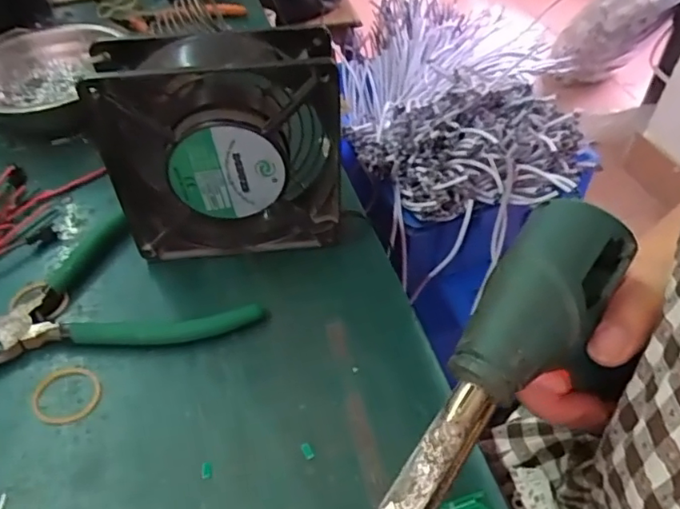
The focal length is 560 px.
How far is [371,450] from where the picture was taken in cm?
25.0

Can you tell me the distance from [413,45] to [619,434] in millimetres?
1050

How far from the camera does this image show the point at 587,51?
1990mm

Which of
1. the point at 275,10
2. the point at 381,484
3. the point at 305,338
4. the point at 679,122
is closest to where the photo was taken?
the point at 381,484

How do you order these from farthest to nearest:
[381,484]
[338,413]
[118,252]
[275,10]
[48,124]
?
[275,10]
[48,124]
[118,252]
[338,413]
[381,484]

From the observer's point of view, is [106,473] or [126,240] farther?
[126,240]

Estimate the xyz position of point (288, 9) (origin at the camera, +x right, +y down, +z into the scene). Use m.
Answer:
(-0.109, -0.517, 1.177)

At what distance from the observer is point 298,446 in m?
0.251

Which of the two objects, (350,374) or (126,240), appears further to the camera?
(126,240)

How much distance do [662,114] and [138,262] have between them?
1.704 metres

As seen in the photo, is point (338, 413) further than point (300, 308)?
No

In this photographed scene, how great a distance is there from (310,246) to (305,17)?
40.73 inches

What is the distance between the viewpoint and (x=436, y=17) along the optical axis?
1.205 m

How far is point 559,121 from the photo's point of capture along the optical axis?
0.819 m

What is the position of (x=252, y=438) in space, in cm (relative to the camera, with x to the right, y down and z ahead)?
(-4.0, 8.4, 25.4)

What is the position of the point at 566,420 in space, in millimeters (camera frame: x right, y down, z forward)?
(105, 77, 261)

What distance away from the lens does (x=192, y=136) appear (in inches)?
10.60

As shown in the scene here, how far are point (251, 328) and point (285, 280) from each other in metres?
0.038

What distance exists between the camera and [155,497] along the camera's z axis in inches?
9.23

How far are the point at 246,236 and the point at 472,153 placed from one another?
1.646 feet

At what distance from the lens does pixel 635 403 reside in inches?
8.42

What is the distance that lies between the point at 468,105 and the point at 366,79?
42.5cm

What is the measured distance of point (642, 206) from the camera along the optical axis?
1.577 meters
